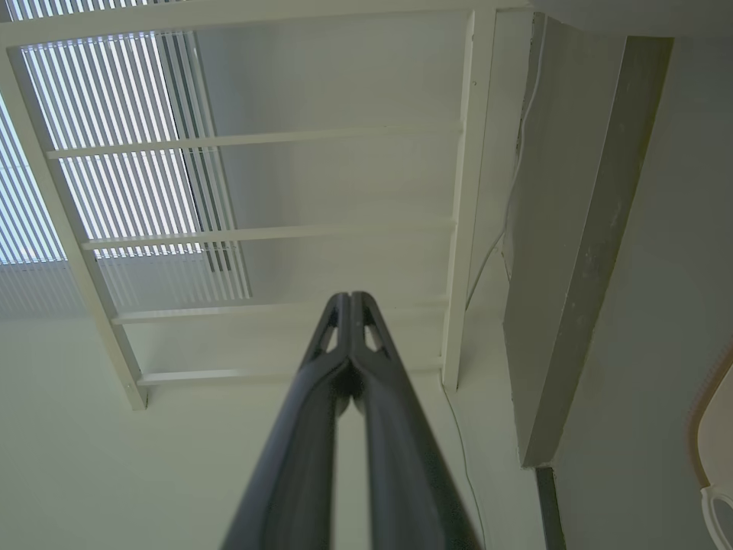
**Can you tell how far the surface at <8, 257> is from the camera? Measure in inches.**
41.6

**Is the surface at <619, 89> more distant from the camera than 40 inches? (yes/no)**
No.

**Camera-to-surface at <505, 80> range? Measure in inches.**
34.4

**In this image, which is closer: the surface at <265, 273> or the surface at <621, 183>?**
surface at <621, 183>

**What distance is the surface at <421, 206> from the camera at? Measure in inches.**
40.5

